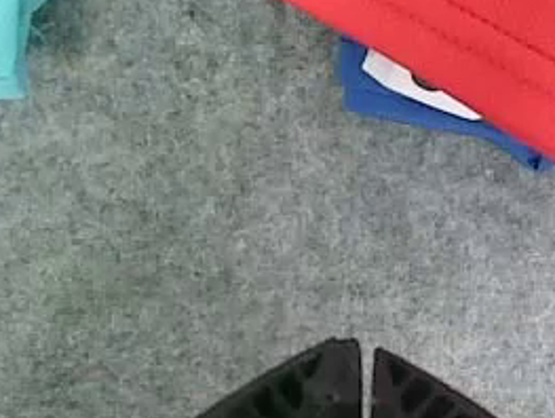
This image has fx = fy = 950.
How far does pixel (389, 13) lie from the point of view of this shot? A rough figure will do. around 7 in
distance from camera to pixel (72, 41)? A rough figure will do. around 9 in
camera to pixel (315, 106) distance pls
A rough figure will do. around 9 in
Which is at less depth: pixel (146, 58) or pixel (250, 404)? pixel (250, 404)
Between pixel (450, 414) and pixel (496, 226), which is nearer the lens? pixel (450, 414)
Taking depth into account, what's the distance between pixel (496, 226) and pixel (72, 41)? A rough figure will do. around 5 in
